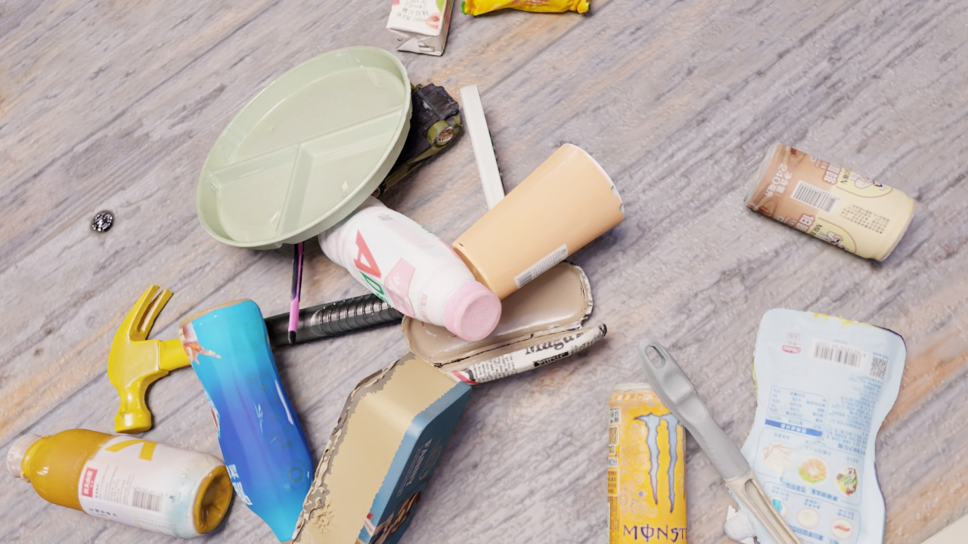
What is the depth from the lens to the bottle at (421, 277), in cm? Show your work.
Edges: (342, 221), (494, 329)
Real size parallel to the image plane ≈ 14.9 cm
Size in pixels = √((494 - 342)² + (329 - 221)²) = 186 px
Focal length ≈ 690 px
Distance from the camera = focal length · real size / size in pixels = 690 · 14.9 / 186 = 55.3 cm
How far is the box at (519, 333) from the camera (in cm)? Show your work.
Edges: (410, 352), (591, 290)
Real size parallel to the image plane ≈ 15.4 cm
Size in pixels = √((591 - 410)² + (352 - 290)²) = 191 px
Distance from the camera = focal length · real size / size in pixels = 690 · 15.4 / 191 = 55.6 cm
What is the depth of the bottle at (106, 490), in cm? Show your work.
Edges: (8, 451), (231, 503)
Real size parallel to the image plane ≈ 19.2 cm
Size in pixels = √((231 - 8)² + (503 - 451)²) = 229 px
Distance from the camera = focal length · real size / size in pixels = 690 · 19.2 / 229 = 57.9 cm
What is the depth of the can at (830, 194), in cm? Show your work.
Edges: (756, 172), (905, 233)
Real size parallel to the image plane ≈ 13.0 cm
Size in pixels = √((905 - 756)² + (233 - 172)²) = 161 px
Distance from the camera = focal length · real size / size in pixels = 690 · 13.0 / 161 = 55.7 cm
